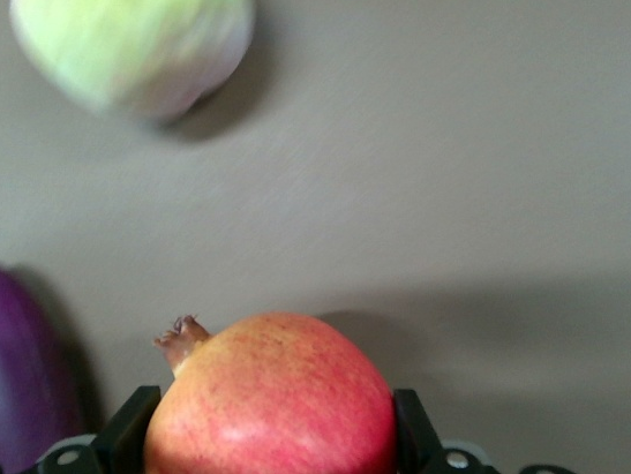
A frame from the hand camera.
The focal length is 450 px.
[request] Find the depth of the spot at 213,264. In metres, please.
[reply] The camera is 0.206 metres from the spot at 213,264.
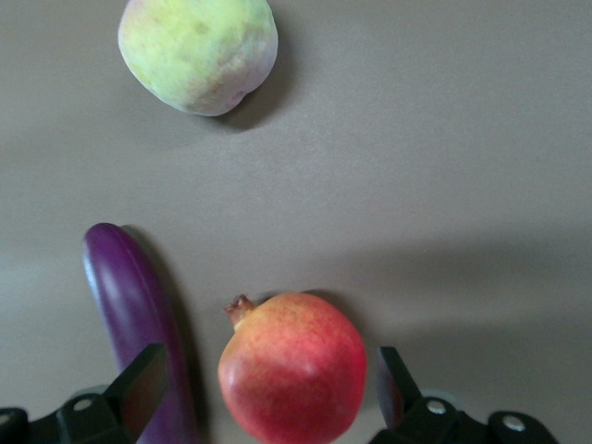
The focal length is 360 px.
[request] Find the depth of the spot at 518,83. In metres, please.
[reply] The camera is 0.197 metres from the spot at 518,83.
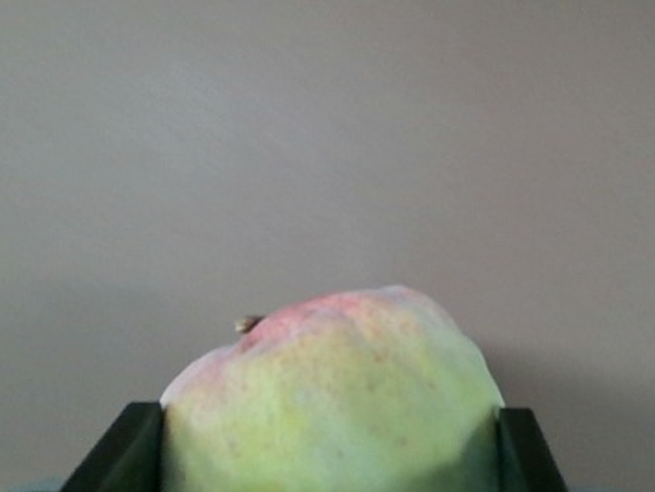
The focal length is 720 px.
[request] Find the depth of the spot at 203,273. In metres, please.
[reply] The camera is 0.315 metres from the spot at 203,273.
